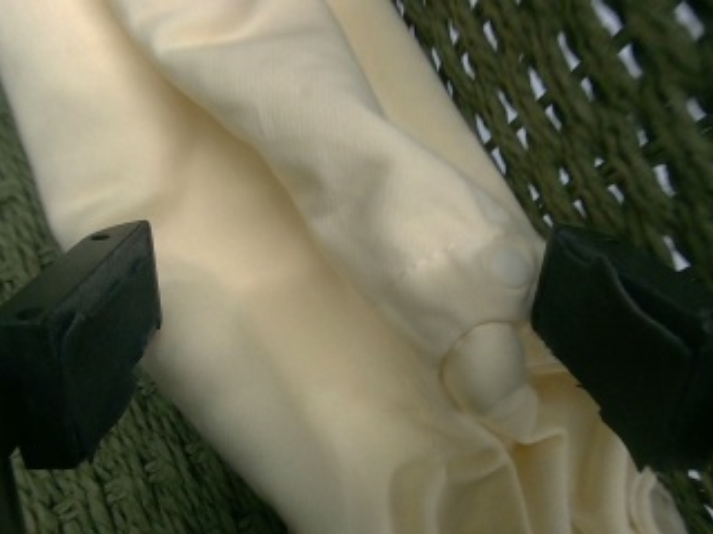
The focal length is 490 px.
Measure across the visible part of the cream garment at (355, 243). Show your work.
Actual size ≈ 9.9 cm
Opposite edges: (152, 373), (487, 161)
Size in the image = √((487 − 152)² + (373 − 161)²) = 396 px
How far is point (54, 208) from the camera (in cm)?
11.9
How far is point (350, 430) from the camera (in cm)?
10.8
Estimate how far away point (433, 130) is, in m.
0.129
